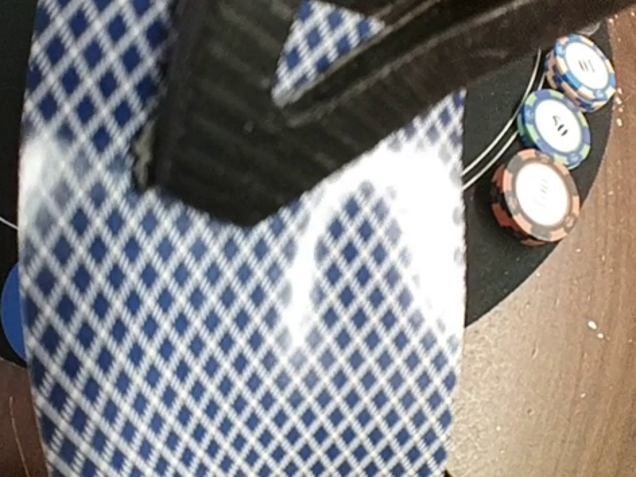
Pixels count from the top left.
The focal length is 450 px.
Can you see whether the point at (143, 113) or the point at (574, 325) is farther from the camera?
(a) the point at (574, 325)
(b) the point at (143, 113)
a
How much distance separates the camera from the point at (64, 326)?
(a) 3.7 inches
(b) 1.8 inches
b
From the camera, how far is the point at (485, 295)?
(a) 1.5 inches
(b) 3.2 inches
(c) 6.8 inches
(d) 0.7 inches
c
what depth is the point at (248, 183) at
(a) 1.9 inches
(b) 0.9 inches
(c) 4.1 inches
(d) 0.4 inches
a
